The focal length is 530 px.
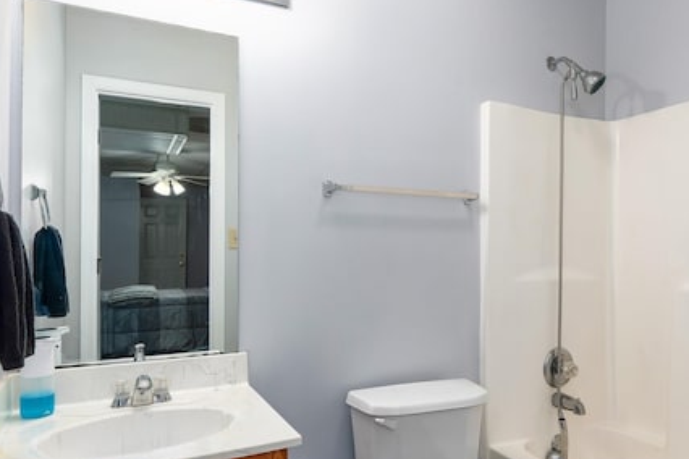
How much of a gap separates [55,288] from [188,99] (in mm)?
693

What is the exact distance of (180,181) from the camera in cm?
173

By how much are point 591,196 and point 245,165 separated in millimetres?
1598

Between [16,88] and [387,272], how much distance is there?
4.20ft

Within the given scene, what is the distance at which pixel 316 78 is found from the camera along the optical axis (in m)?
1.92

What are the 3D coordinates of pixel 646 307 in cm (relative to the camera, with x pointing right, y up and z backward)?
(135, -35, -225)

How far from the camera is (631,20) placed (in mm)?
2462

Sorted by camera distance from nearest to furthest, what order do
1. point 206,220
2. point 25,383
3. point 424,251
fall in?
point 25,383 → point 206,220 → point 424,251

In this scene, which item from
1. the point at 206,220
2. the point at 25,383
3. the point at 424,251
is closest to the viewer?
the point at 25,383

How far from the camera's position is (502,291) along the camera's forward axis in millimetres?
2168

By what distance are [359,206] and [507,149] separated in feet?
2.35

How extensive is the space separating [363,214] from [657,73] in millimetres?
1528

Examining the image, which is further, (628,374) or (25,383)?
(628,374)

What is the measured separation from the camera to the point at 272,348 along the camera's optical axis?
5.93 ft

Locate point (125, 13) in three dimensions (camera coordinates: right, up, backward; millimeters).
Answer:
(-654, 647, -1691)

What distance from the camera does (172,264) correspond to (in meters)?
1.71

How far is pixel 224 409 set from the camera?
1.51 metres

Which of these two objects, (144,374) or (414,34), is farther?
(414,34)

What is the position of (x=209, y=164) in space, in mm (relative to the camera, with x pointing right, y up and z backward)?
(-431, 208, -1762)

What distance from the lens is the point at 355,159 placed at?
1.96 m

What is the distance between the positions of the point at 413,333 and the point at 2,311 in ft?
4.38

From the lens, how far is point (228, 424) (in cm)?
145

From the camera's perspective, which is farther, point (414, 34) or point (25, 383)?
point (414, 34)
